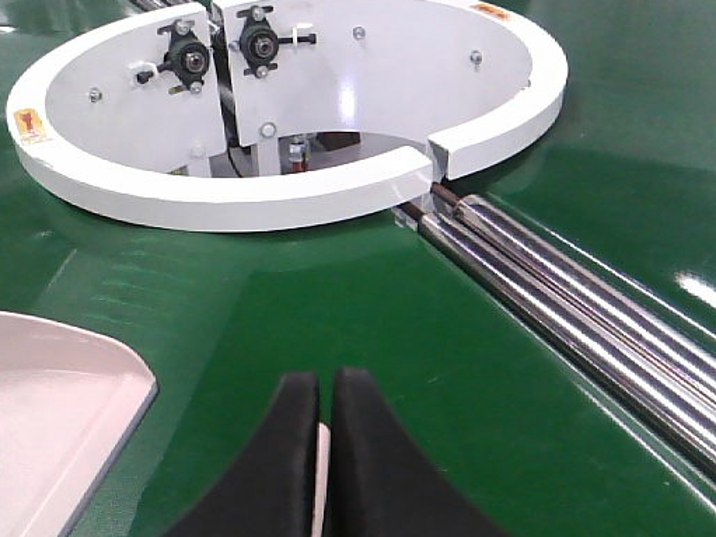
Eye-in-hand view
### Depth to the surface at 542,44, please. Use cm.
Roughly 84.7cm from the viewpoint.

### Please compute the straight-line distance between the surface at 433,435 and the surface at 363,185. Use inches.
roughly 9.6in

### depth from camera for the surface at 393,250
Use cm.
Its depth is about 58.7cm.

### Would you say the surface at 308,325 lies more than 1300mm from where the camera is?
no

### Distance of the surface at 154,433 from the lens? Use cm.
43.8cm or so.

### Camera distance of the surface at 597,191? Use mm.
664mm from the camera.

